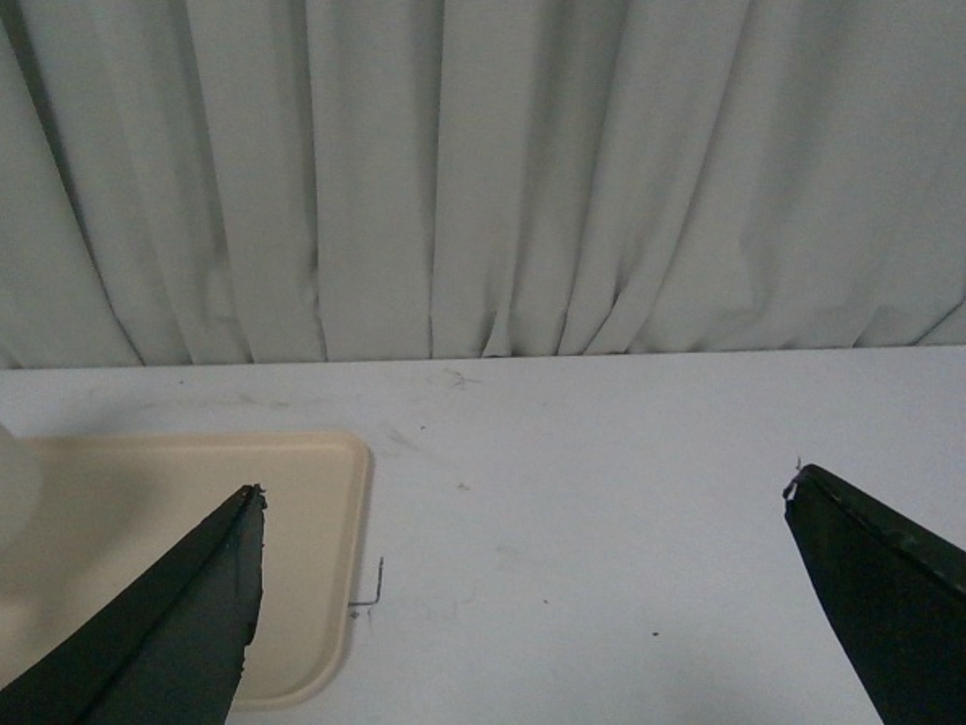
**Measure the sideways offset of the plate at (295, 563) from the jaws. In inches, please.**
left by 4.2 inches

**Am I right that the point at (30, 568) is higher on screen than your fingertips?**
no

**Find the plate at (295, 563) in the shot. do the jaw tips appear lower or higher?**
higher

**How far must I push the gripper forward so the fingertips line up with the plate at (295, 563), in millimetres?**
211 millimetres

